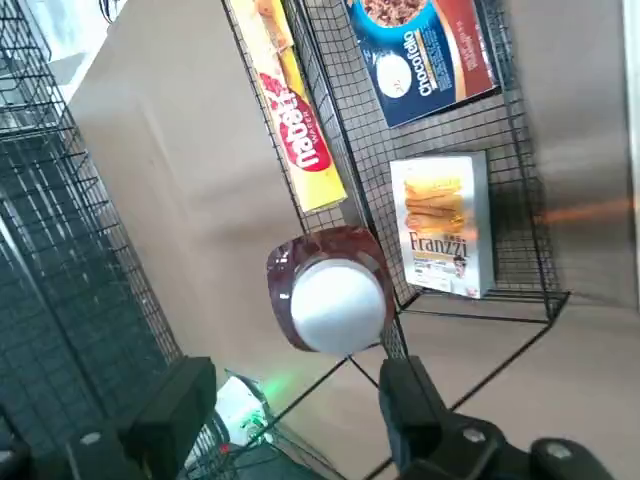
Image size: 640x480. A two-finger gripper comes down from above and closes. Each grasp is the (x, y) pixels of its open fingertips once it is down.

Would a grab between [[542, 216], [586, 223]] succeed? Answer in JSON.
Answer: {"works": false, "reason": "finger_hits_object"}

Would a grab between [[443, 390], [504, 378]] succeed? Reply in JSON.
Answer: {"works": true}

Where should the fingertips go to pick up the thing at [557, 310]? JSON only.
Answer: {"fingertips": [[534, 269], [570, 279]]}

